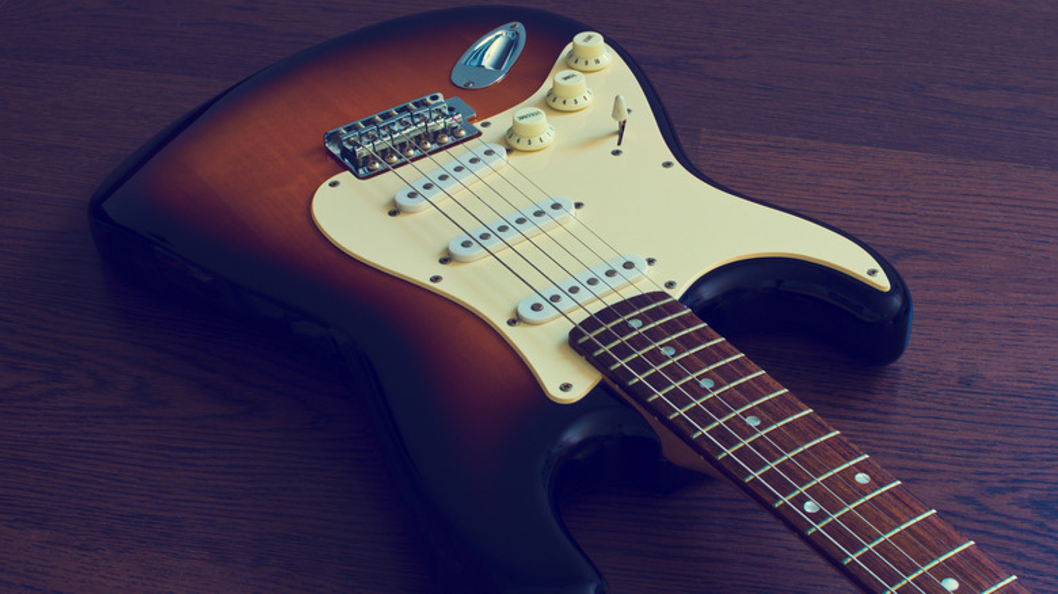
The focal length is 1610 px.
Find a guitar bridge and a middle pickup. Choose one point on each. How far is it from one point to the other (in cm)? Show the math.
Guitar bridge: pixel (402, 134), depth ≈ 87.9 cm
Middle pickup: pixel (512, 229), depth ≈ 81.0 cm
Offset in the image plane ≈ 8.2 cm
Depth offset = 87.9 − 81.0 = 6.9 cm
Straight-line distance = √(offset in the image plane² + depth offset²) = √(8.2² + 6.9²) = 10.7 cm
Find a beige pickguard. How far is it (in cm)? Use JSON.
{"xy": [597, 232], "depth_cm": 81.2}
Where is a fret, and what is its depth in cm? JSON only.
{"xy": [636, 330], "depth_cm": 74.6}
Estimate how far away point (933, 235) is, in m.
0.902
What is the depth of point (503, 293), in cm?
78.0
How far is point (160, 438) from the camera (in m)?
0.810
